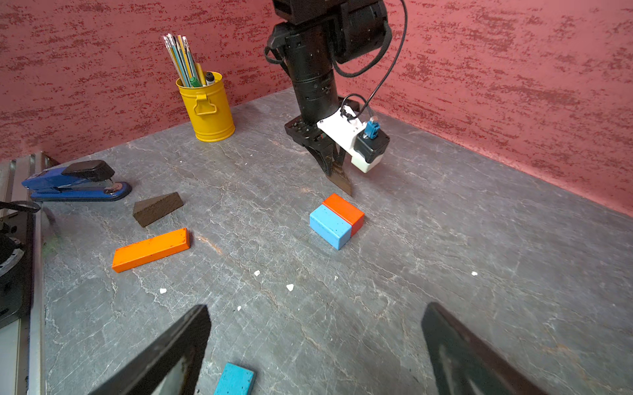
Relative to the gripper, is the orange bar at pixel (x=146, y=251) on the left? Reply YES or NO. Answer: YES
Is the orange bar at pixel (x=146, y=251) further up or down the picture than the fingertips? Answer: up
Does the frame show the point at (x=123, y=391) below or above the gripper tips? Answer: below
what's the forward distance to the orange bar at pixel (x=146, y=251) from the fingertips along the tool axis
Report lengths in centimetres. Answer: 17.1 cm
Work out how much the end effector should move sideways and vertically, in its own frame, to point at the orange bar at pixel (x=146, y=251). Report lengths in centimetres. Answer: 22.8 cm left / 11.2 cm down
